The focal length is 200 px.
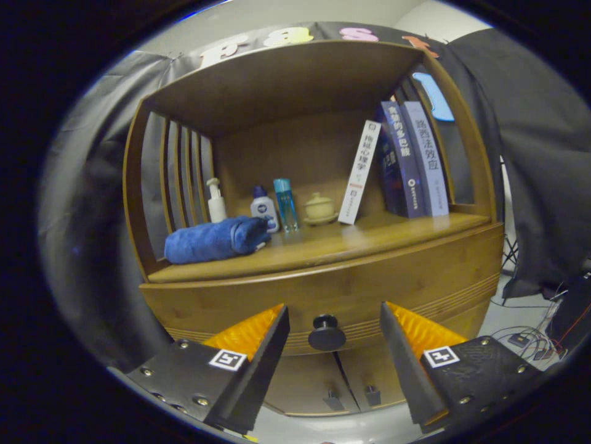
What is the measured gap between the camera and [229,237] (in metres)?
0.28

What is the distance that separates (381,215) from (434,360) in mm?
404

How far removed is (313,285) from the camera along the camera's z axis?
0.19m

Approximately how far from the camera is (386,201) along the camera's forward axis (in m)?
0.47

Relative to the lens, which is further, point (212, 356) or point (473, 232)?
point (473, 232)

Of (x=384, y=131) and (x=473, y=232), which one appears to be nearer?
(x=473, y=232)

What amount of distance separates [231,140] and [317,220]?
0.40m

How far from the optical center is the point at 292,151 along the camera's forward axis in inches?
21.61

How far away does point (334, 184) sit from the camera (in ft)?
1.80

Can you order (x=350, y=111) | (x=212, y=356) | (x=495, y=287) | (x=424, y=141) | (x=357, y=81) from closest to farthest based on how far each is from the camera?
1. (x=212, y=356)
2. (x=495, y=287)
3. (x=424, y=141)
4. (x=357, y=81)
5. (x=350, y=111)

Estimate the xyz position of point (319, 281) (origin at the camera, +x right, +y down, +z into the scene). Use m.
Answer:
(0.023, 0.068, 0.193)

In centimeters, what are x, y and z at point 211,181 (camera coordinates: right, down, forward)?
(-22.0, -11.7, 48.0)

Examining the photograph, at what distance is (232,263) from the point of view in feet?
0.87

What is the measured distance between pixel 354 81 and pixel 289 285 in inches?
18.88

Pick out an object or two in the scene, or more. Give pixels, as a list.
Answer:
- countertop [320,246]
- drawer knob [327,333]

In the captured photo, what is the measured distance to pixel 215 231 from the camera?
0.946 ft

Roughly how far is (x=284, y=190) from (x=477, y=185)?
398mm

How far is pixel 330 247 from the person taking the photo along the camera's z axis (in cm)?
24.0
